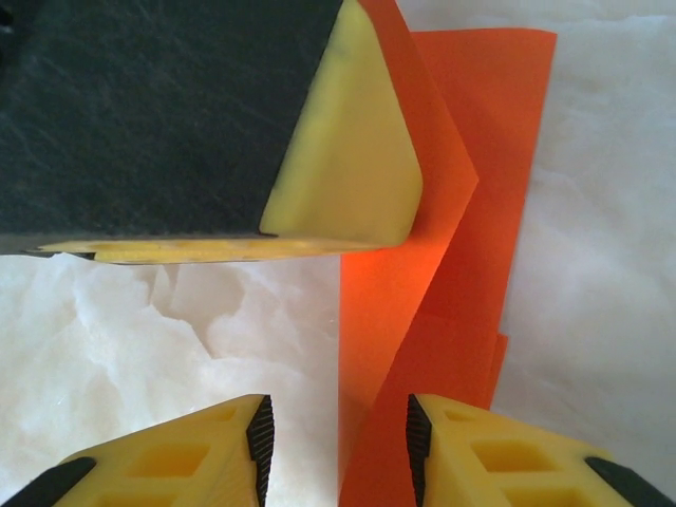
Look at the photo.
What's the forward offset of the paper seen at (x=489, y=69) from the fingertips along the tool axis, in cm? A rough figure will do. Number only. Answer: 8
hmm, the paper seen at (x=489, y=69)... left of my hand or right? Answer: right
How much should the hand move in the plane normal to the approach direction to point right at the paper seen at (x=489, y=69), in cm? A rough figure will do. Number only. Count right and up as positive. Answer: [5, 7]
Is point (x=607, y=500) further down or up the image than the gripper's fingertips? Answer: down
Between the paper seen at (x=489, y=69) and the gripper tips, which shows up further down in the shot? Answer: the gripper tips
